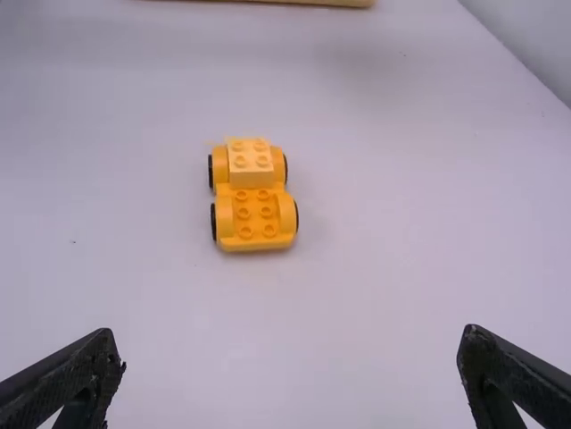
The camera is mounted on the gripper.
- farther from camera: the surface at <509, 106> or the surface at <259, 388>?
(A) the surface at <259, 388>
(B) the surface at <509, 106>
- (B) the surface at <509, 106>
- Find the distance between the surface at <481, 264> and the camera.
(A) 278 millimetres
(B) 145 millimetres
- (A) 278 millimetres
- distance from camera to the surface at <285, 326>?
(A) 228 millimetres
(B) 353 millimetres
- (A) 228 millimetres
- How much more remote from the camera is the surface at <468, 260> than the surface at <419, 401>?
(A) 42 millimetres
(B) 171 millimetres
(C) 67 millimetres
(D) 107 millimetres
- (C) 67 millimetres
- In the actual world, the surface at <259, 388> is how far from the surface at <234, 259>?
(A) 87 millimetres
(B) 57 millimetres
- (A) 87 millimetres
